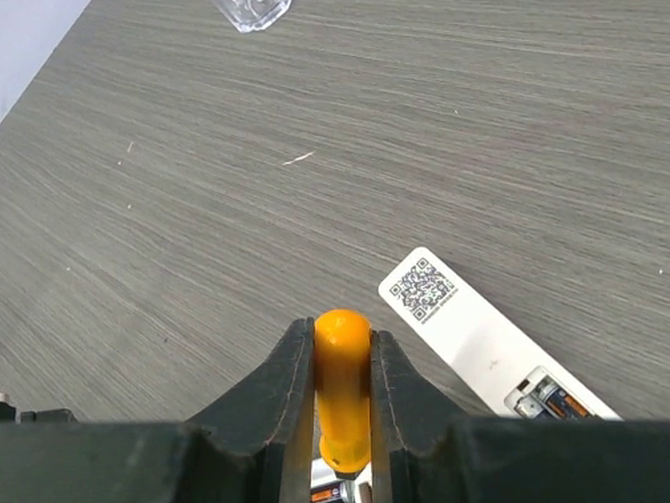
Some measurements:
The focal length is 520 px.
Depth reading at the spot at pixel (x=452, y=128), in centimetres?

32.3 cm

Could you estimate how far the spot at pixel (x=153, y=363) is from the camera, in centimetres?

35.1 cm

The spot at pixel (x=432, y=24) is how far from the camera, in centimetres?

36.7 cm

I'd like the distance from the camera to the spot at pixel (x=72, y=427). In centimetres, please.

3.4 cm

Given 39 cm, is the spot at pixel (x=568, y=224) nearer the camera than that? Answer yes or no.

Yes

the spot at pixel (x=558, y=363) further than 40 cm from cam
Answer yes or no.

No

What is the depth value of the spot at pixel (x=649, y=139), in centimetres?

26.5 cm

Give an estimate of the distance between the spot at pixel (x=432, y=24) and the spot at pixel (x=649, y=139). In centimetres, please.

17.1 cm

